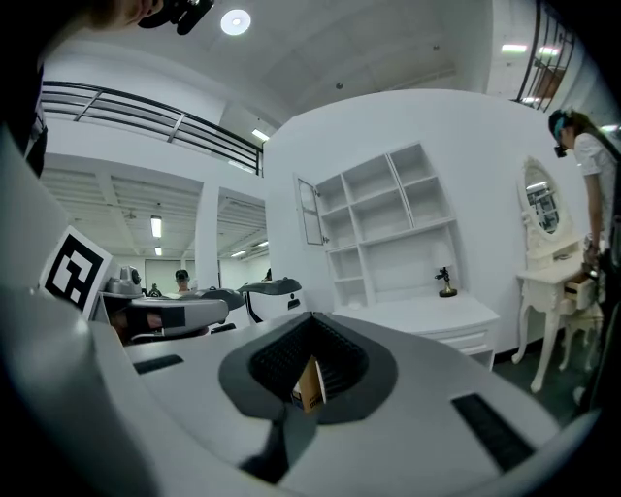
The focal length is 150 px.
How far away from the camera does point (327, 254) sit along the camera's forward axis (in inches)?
49.15

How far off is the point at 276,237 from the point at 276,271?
0.49 meters

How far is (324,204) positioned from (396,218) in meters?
0.68

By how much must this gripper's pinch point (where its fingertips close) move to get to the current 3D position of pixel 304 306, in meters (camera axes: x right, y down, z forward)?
(-0.064, 0.578, 1.312)

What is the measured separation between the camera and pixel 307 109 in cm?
322.5

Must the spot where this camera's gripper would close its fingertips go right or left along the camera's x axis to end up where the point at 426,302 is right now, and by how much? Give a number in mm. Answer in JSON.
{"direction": "right", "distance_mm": 803}

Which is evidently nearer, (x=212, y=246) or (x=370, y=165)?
(x=370, y=165)

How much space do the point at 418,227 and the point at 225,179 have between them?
2389mm

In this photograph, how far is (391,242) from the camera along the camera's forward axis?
1.17 meters

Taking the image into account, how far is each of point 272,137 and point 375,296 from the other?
3252mm

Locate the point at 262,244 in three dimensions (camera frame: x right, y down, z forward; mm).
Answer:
(-1685, -1, 4921)

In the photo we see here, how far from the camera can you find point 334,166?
5.099 ft

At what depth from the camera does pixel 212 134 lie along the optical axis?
1995 millimetres

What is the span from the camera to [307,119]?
192.9 cm

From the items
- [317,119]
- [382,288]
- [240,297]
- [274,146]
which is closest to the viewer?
[240,297]

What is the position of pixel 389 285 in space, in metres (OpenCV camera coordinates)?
(0.674, 0.359, 1.147)

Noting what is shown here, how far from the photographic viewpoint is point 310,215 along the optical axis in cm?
117.2

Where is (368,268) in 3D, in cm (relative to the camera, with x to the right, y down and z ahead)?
(47.0, 20.0, 115.3)

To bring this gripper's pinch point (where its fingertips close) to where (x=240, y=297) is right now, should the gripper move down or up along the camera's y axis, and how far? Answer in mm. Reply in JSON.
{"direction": "down", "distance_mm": 303}

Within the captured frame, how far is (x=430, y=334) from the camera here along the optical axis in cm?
48.6

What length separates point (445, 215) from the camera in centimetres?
82.8

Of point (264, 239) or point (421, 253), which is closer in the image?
point (421, 253)

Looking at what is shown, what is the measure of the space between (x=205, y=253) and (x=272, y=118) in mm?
3867

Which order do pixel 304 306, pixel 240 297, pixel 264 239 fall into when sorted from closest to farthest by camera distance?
1. pixel 240 297
2. pixel 304 306
3. pixel 264 239

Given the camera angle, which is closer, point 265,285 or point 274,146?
point 265,285

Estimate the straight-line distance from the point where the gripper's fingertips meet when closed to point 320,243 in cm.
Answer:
109.2

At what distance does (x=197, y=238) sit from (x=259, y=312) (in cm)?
117.5
